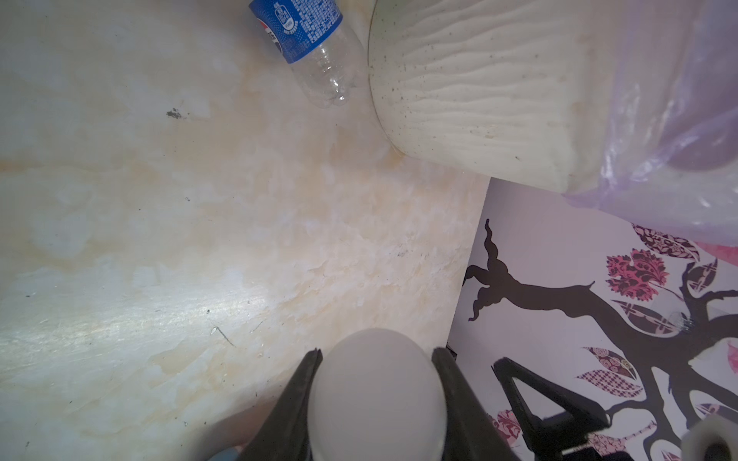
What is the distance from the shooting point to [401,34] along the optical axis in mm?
247

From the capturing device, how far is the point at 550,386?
20.9 centimetres

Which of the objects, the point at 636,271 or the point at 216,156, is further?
the point at 636,271

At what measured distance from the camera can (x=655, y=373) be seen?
0.44m

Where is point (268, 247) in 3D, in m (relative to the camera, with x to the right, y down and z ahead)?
(-0.106, 0.027, 0.262)

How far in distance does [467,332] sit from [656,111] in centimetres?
65.5

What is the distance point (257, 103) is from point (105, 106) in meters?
0.10

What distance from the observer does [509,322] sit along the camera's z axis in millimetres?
611

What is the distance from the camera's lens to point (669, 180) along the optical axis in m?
0.14

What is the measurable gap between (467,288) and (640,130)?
1.973 feet

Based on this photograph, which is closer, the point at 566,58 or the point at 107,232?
the point at 566,58

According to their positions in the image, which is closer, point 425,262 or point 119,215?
point 119,215

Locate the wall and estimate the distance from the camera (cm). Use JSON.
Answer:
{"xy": [559, 279], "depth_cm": 54.3}

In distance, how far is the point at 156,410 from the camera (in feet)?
0.75

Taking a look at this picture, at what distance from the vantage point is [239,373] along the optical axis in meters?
0.27

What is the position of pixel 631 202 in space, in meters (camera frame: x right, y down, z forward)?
(0.169, -0.010, 0.168)

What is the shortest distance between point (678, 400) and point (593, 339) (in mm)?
124

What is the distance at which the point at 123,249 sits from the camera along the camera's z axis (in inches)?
7.35
